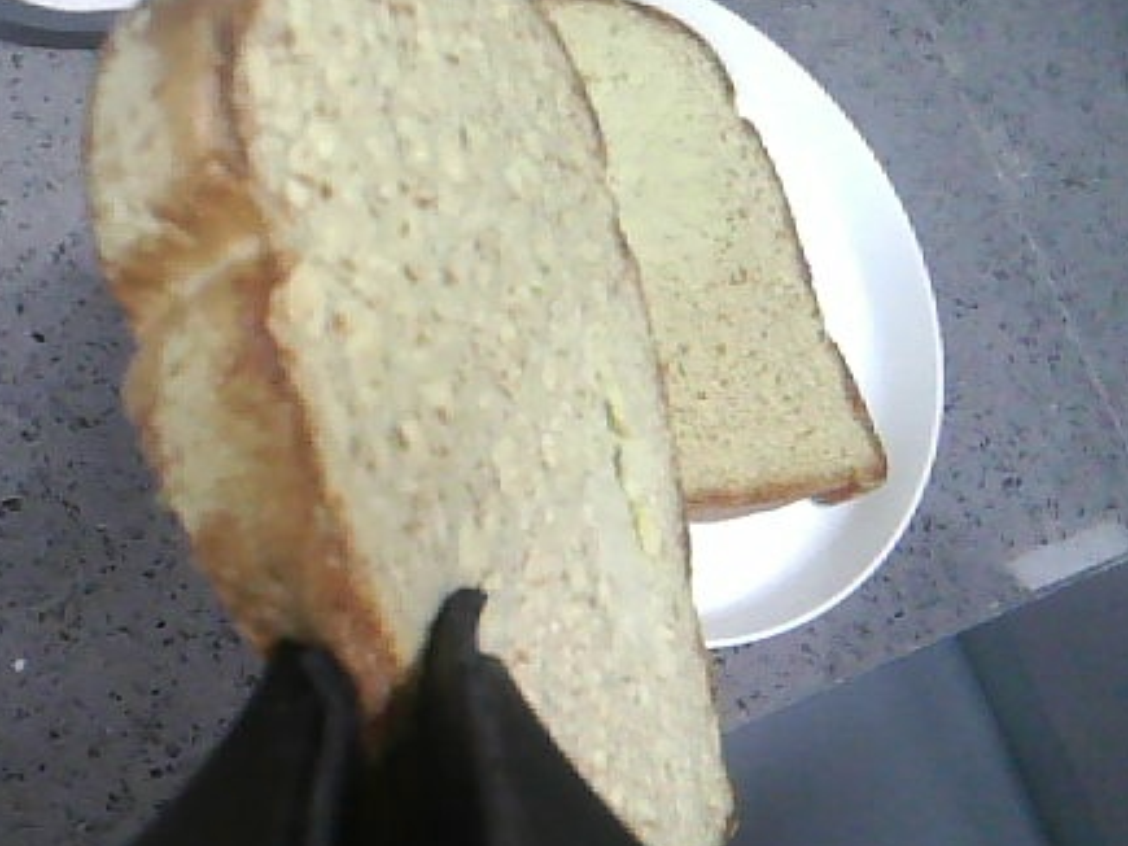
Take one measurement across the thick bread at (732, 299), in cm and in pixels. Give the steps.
True span ≈ 13.3 cm
Opposite edges: (648, 8), (791, 499)
Span in the image = √((791 - 648)² + (499 - 8)²) = 511 px
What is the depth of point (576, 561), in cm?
15.5
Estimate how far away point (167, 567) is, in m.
0.272
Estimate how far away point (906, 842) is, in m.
1.262
